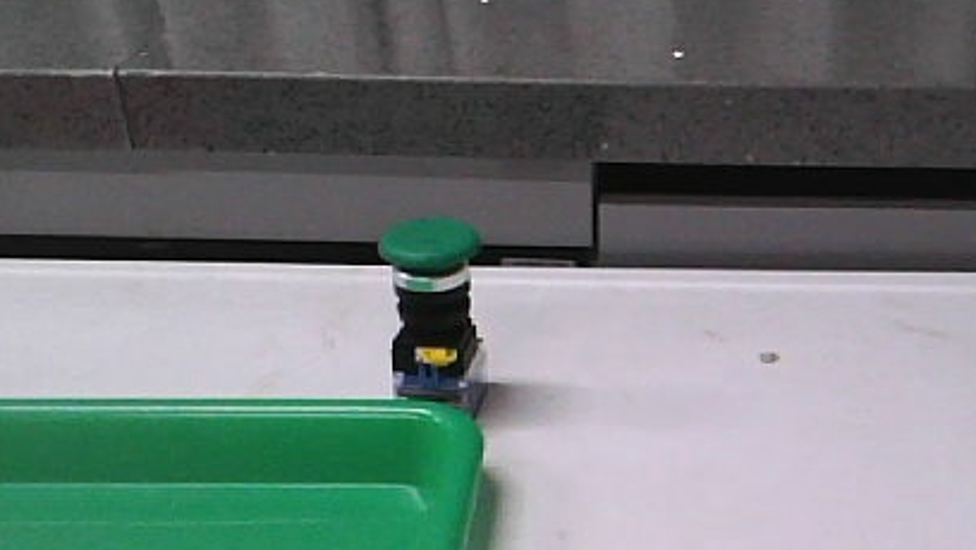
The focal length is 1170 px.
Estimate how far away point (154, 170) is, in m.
0.59
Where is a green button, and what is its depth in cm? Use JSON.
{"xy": [422, 245], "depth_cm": 43.9}
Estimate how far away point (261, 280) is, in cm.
58.2
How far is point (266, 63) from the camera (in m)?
0.56
